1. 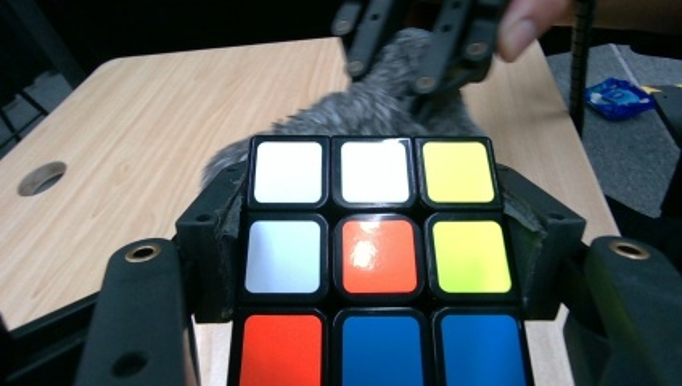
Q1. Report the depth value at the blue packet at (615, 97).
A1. The camera is 123.7 centimetres from the blue packet at (615, 97).

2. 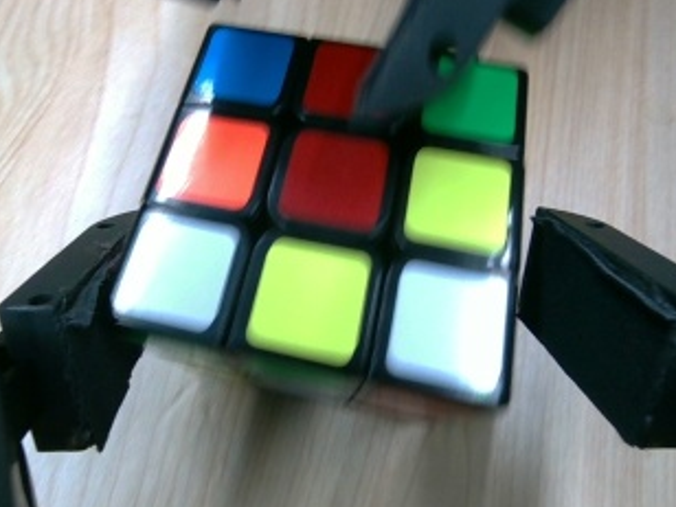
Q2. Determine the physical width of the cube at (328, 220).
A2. Probably around 5.0 centimetres.

